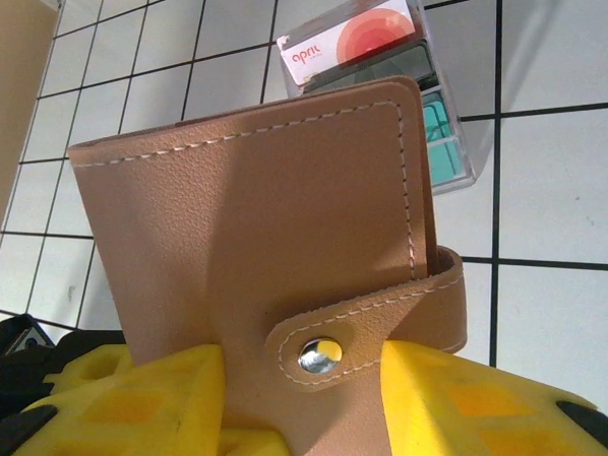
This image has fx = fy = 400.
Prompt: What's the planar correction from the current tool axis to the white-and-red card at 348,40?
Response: 3.4 centimetres to the right and 5.9 centimetres up

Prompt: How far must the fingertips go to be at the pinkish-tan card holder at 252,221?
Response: 3.8 centimetres

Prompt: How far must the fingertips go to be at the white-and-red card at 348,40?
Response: 23.0 centimetres

